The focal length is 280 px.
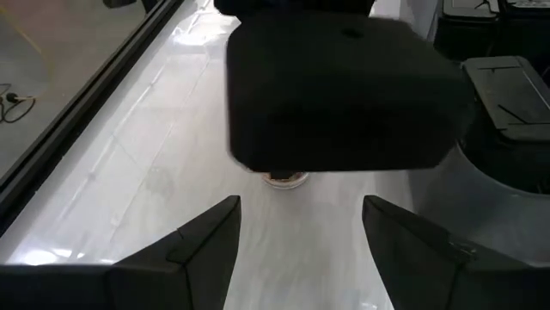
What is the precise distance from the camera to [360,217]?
190mm

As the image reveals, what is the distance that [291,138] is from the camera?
0.062 m

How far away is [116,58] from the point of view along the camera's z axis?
328 millimetres

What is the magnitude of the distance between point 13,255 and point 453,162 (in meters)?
0.293

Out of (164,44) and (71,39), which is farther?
(71,39)

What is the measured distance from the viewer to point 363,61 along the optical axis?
6.1cm

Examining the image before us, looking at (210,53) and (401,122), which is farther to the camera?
(210,53)

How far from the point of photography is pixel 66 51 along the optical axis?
2.169 meters

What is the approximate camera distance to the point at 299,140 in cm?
6.3

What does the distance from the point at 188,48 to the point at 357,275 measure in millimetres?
320

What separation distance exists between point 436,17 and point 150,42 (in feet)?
1.110

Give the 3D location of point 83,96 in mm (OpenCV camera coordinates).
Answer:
(-204, -65, 291)

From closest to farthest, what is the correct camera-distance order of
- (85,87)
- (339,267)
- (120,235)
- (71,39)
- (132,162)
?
(339,267), (120,235), (132,162), (85,87), (71,39)

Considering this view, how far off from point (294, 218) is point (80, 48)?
2675 mm

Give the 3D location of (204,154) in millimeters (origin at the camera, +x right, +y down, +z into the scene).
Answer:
(-63, -3, 241)

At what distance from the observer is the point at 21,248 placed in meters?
0.207

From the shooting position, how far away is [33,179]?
0.237 m
